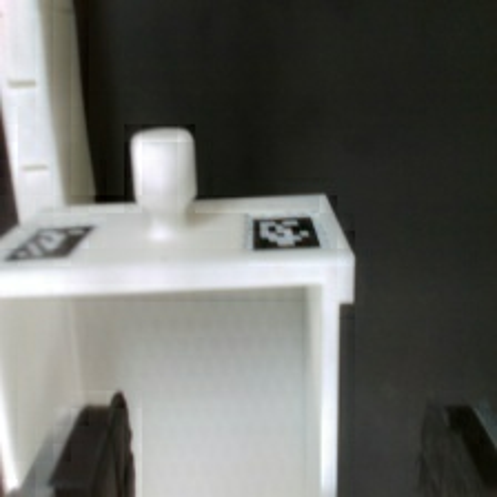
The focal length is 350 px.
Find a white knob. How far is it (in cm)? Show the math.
Pixel: (165, 178)
Edge pixels: (133, 184), (195, 181)
Apparent size = sqrt((195 - 133)^2 + (184 - 181)^2) = 62 px
Real size ≈ 1.9 cm
Distance from the camera = focal length * real size / apparent size = 350 * 1.9 / 62 = 10.7 cm
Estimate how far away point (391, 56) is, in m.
0.172
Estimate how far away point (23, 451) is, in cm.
12.5
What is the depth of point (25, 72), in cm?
14.6
